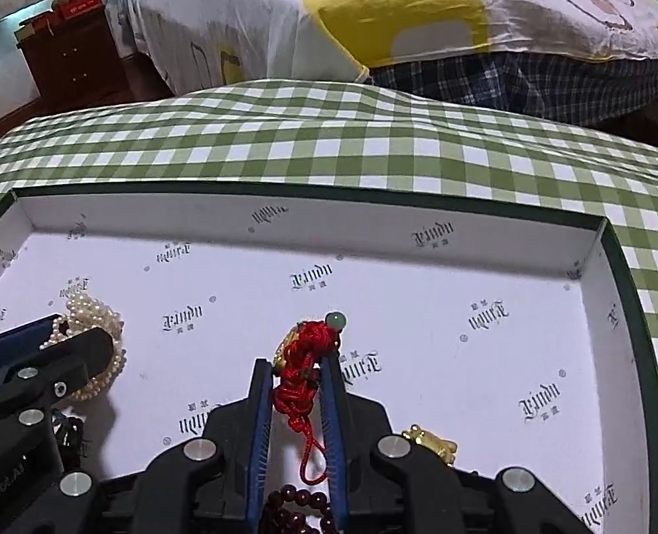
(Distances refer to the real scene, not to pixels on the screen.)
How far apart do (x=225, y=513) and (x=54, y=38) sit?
2.080m

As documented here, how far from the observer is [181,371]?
0.486 ft

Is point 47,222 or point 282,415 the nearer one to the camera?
point 282,415

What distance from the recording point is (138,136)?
0.274 m

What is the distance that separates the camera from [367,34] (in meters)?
0.337

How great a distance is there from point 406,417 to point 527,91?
494mm

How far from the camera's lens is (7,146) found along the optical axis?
1.256 feet

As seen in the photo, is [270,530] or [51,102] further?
[51,102]

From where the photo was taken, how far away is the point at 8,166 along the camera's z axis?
0.938ft

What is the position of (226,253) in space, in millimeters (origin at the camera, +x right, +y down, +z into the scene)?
(-48, -6, 188)

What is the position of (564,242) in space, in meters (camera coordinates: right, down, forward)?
(0.102, -0.011, 0.154)

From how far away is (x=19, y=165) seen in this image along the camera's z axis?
280 millimetres

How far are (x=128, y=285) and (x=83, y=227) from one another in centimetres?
6.3

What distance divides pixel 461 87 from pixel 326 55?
17.9 cm

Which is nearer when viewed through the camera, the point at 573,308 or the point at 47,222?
the point at 573,308

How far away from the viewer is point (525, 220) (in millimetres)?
153

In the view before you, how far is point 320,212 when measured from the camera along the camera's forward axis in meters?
0.171
